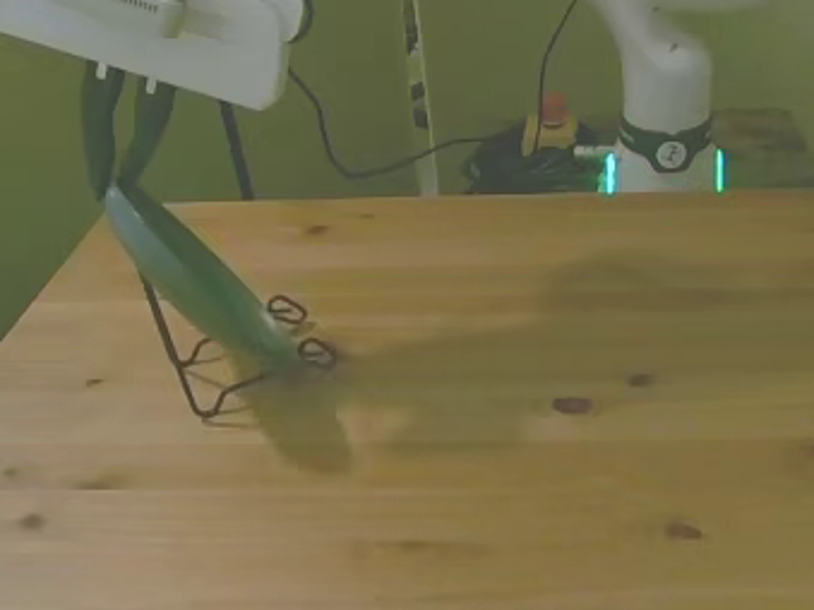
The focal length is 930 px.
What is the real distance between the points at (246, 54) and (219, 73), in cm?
2.3
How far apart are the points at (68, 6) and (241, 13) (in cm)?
11.1
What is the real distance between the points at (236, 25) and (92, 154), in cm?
14.2
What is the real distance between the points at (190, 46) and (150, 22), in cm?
2.9
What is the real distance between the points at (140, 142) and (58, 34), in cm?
8.5
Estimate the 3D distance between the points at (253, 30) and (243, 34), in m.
0.009
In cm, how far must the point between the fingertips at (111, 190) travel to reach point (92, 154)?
3.2
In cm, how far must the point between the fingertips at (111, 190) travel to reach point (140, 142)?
5.0
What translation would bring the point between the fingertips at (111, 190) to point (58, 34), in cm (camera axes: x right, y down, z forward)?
-0.9, -9.8, -5.8
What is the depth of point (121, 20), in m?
0.610
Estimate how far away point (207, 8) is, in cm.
61.0
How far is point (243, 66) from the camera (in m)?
0.622
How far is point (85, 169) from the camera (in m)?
0.653
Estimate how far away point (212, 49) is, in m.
0.617
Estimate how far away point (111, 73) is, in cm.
62.9
